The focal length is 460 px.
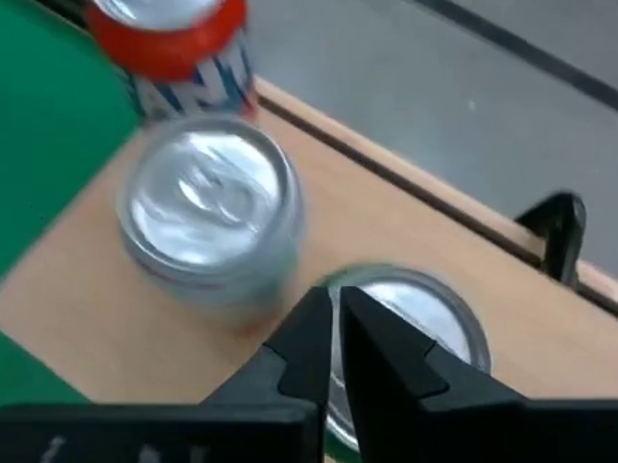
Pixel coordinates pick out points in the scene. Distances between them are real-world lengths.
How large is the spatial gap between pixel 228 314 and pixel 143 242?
0.169ft

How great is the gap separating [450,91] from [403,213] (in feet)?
3.90

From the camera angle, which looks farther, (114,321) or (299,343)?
(114,321)

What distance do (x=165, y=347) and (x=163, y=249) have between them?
12.8 cm

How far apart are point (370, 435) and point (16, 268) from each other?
0.25 m

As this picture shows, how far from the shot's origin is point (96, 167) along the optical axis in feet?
1.05

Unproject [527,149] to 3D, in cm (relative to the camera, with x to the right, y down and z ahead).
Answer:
(61.4, -23.1, 128.6)

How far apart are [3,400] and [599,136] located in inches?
59.24

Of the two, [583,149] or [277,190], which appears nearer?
[277,190]

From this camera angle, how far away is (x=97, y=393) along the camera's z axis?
9.21 inches

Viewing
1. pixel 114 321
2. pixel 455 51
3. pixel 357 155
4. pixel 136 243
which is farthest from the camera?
pixel 455 51

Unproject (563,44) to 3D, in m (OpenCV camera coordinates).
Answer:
(0.797, -0.587, 1.425)

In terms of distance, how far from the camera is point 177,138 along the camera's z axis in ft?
0.48

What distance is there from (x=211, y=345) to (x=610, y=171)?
138.6cm

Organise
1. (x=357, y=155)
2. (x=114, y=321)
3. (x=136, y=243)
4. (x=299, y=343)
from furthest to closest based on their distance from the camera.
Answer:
(x=357, y=155), (x=114, y=321), (x=136, y=243), (x=299, y=343)

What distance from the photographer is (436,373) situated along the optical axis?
0.07m

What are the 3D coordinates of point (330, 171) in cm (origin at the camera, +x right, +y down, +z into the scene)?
(1.3, -3.7, 28.1)

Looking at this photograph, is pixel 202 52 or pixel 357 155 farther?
pixel 357 155

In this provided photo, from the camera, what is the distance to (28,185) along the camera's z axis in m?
0.32

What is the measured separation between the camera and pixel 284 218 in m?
0.14

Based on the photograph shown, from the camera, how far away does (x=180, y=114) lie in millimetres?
199

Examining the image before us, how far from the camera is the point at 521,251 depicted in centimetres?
30.4

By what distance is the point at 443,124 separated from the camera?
1.30 metres
